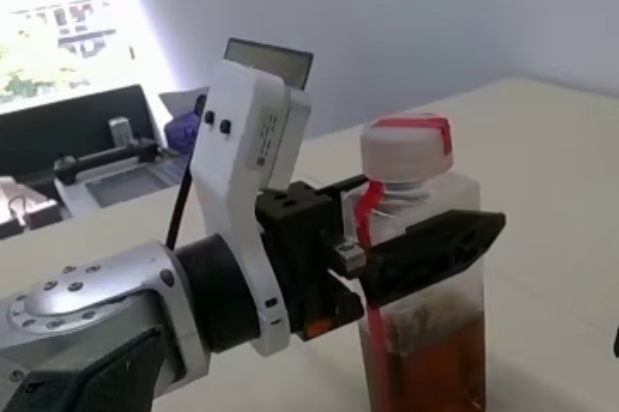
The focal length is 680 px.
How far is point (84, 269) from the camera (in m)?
0.27
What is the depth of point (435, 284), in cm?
28.2
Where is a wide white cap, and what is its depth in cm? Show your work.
Pixel: (406, 147)
Edge pixels: (361, 154), (449, 144)
Span in the image = sqrt((449 - 361)^2 + (154 - 144)^2) = 89 px
Real span: about 3.4 cm
Distance = focal length * real span / span in the image = 680 * 3.4 / 89 = 26.0 cm
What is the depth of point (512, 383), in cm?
36.9
